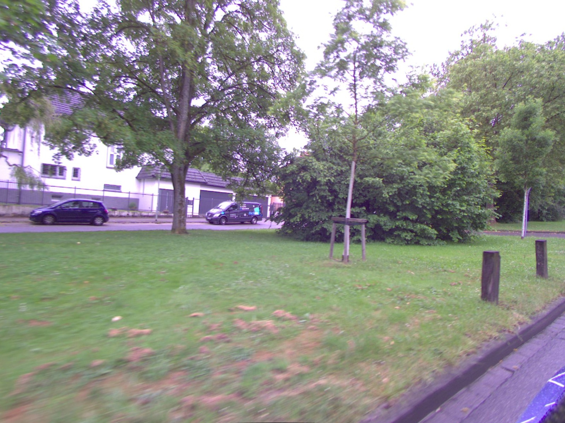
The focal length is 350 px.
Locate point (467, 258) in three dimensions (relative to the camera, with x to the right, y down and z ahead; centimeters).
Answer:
(517, 128, 989)

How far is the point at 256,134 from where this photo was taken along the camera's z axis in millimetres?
13714

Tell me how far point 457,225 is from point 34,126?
25383mm

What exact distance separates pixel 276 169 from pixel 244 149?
87.1 inches

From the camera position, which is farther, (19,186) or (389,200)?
(19,186)

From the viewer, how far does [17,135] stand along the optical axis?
89.0 feet

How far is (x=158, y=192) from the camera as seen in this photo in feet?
105

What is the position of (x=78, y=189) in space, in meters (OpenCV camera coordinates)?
(-17.77, -1.86, 30.27)

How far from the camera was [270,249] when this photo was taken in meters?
10.2

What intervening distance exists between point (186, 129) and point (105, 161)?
19.9 meters

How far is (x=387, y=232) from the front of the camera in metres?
15.1

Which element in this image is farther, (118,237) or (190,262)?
(118,237)

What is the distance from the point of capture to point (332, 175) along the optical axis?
15.2 m

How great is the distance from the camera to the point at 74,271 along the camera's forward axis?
6.02 metres

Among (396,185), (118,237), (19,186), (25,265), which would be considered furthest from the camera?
(19,186)

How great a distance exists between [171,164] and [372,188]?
8237mm

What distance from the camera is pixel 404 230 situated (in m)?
14.4

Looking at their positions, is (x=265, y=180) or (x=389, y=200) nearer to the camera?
(x=389, y=200)

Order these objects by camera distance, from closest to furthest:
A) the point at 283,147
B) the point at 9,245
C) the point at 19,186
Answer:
the point at 9,245, the point at 283,147, the point at 19,186

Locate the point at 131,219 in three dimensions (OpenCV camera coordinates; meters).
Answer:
(-11.23, 0.56, 25.98)

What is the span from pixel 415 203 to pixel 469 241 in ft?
9.91

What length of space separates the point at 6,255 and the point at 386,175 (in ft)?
41.9

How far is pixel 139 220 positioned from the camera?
25520 mm
